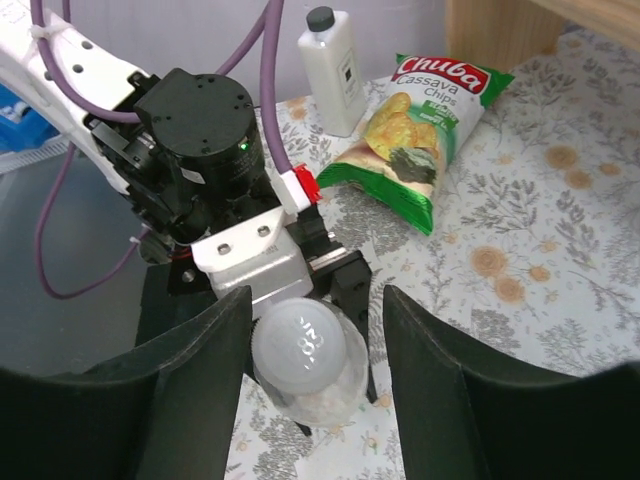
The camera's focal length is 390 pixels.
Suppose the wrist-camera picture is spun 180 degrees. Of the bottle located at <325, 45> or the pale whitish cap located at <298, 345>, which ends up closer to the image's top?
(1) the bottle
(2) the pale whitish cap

(2)

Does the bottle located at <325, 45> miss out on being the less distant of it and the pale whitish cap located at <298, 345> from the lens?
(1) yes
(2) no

(1)

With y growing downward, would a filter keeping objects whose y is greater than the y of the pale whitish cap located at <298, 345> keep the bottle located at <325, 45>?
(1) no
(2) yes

(1)

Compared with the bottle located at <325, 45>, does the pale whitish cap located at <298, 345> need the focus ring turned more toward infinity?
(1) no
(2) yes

(1)

